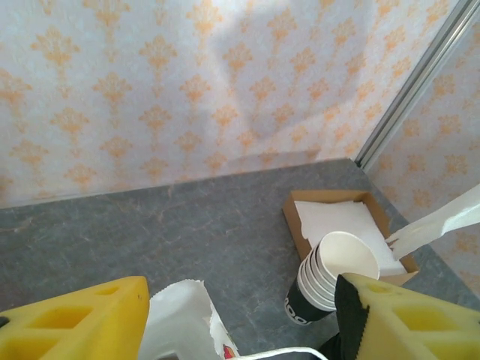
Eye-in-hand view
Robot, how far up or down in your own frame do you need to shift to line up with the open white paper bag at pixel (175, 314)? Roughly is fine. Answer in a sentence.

The TCP, moving up or down in the tool frame to center on the open white paper bag at pixel (175, 314), needs to go 13 cm down.

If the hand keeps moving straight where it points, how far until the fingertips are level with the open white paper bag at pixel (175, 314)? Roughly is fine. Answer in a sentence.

The approach-axis offset between the TCP and the open white paper bag at pixel (175, 314) is 10 cm.

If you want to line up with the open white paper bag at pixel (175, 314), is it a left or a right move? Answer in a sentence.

To grasp the open white paper bag at pixel (175, 314), the jaws have to slide left.

